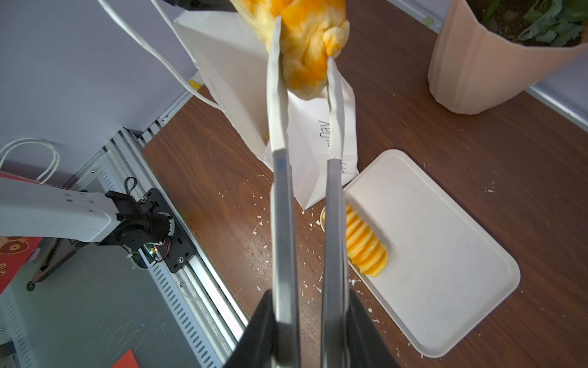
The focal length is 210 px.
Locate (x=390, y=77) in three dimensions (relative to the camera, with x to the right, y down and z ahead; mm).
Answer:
(213, -234, 485)

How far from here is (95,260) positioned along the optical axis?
501 mm

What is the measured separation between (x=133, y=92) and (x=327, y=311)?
0.704m

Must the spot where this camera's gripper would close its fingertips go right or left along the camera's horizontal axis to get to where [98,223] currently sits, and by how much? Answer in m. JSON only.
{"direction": "left", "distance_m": 0.334}

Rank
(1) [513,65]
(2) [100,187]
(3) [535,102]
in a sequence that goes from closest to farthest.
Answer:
(1) [513,65] → (3) [535,102] → (2) [100,187]

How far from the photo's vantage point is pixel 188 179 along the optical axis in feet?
1.700

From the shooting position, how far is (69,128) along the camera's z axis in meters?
0.507

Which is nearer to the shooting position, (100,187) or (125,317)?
(125,317)

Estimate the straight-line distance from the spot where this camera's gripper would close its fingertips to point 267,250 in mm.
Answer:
367

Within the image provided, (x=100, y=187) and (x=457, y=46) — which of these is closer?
(x=457, y=46)

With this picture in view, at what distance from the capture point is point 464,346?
343 millimetres

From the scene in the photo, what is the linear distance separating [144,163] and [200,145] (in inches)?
6.24

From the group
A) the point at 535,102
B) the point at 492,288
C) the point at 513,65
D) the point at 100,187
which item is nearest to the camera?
the point at 513,65

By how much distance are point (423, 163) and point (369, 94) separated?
188 mm

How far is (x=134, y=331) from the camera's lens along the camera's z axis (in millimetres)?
440

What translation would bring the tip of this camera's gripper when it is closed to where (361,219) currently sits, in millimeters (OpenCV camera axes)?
(112, 10, 297)

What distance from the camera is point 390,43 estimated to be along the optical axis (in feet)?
1.661

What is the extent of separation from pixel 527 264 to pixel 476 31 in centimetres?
36.7

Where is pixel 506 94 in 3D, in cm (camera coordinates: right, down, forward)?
(35.3, -14.4, 35.0)

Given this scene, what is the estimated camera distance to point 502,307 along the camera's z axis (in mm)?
348

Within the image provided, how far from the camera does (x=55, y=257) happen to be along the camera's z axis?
1.532ft

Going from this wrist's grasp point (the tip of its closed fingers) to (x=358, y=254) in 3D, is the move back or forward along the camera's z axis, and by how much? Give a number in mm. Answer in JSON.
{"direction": "forward", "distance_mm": 285}

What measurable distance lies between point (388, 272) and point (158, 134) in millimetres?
652

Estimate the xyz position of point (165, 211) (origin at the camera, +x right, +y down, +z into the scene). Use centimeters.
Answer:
(-32.2, 6.0, 49.5)

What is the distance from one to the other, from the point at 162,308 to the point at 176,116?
0.448 m

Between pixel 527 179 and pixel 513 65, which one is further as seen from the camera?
pixel 527 179

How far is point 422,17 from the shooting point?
0.504m
